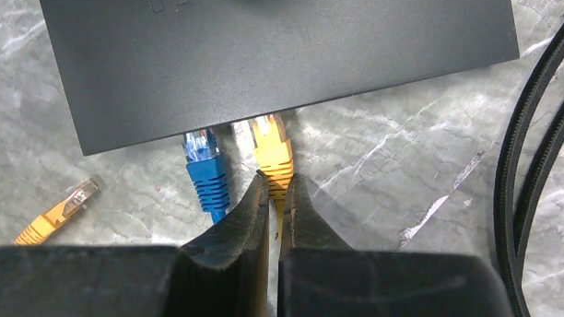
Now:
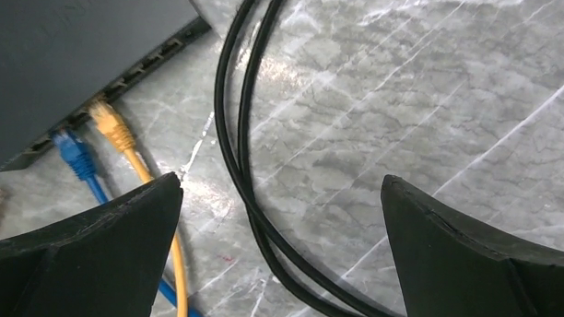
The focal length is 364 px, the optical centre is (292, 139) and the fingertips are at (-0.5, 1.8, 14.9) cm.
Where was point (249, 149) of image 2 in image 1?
[530, 228]
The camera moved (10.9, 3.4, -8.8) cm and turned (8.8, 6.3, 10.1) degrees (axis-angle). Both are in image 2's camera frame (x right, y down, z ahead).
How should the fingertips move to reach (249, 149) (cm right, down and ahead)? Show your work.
Same point in image 1: (530, 228)
Lens distortion: small
Corrected for the turn = (530, 228) rotated by (-8.8, -6.3, -10.1) degrees = (501, 242)
Disparity in x = 501 − 249 = 252 px
Pixels from centre = 501 − 292 = 209 px
Depth = (focal length × move right − pixels from centre × move ahead) ÷ disparity = (364 × 10.9 − 209 × (-8.8)) ÷ 252 = (3967.6 − (-1839.2)) ÷ 252 = 5806.8 ÷ 252 = 23.0 cm
Right of the camera = (x − centre x) × depth ÷ focal length = (249 − 292) × 23.0 ÷ 364 = -2.7 cm
Down from the camera = (y − centre y) × depth ÷ focal length = (149 − 139) × 23.0 ÷ 364 = 0.6 cm
From the fingertips = (right, down, depth) − fingertips = (-2.7, 0.6, 23.0) − (-0.5, 1.8, 14.9) = (-2.2, -1.2, 8.1) cm
Would closing now pinch that exact spot? no
